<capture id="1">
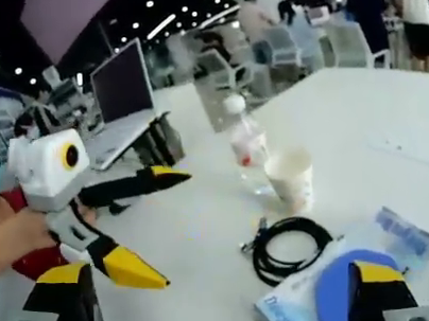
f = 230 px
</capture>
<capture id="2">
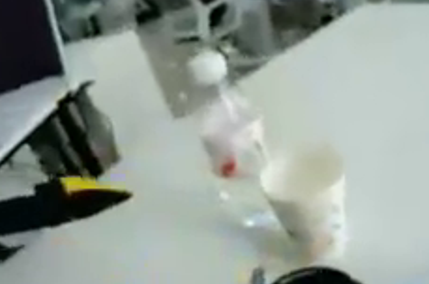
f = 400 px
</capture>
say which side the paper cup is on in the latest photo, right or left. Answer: right
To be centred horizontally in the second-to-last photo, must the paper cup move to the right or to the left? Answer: left
